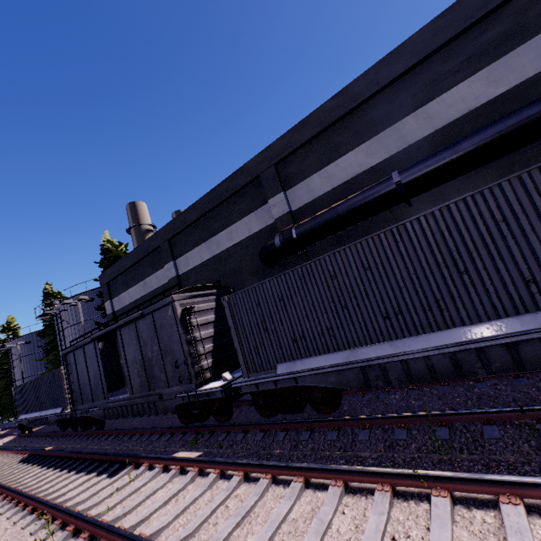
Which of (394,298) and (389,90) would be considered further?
(389,90)

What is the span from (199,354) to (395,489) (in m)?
7.22

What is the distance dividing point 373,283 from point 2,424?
6743 cm

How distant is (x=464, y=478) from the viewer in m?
3.58

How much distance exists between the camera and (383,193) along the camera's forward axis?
358 inches

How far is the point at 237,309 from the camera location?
854 cm

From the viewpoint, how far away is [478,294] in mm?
5156

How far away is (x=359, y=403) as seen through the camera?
7695 millimetres

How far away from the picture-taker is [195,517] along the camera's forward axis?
192 inches

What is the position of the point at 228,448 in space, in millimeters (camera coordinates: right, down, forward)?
(-1198, 5093, 7742)

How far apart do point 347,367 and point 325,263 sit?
8.39ft

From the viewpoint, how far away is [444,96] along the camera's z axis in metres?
9.30

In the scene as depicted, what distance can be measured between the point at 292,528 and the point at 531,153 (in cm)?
1128

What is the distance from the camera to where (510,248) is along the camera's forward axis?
16.0ft

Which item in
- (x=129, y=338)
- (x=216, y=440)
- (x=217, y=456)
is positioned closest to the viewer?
(x=217, y=456)

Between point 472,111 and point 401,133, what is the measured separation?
2.12m

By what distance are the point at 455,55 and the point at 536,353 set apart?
988 centimetres

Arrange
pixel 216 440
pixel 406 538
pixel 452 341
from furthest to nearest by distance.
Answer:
1. pixel 216 440
2. pixel 452 341
3. pixel 406 538

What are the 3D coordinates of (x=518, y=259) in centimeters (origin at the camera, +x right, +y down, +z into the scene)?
(441, -20, 480)

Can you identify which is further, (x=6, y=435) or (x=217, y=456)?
(x=6, y=435)

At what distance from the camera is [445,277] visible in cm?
543

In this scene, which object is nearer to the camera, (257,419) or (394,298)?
(394,298)

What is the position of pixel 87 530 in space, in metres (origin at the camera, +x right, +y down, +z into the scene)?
(-3.63, 5.15, 5.36)
